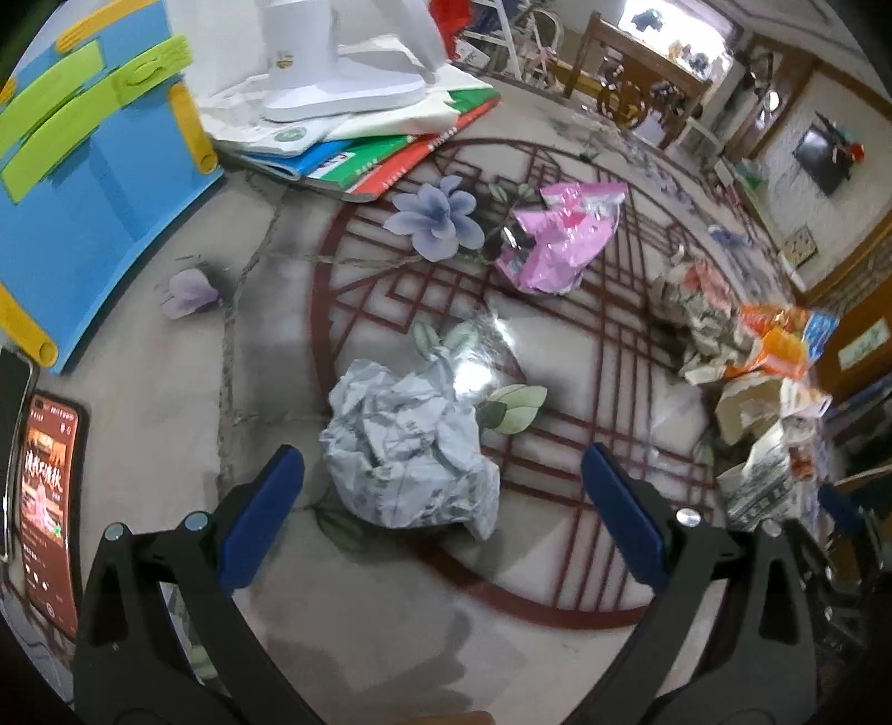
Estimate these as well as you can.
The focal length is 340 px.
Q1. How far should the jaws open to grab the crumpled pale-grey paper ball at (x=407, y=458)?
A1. I'd estimate 5.6 cm.

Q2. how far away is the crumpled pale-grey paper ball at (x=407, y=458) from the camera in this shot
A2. Around 10.8 cm.

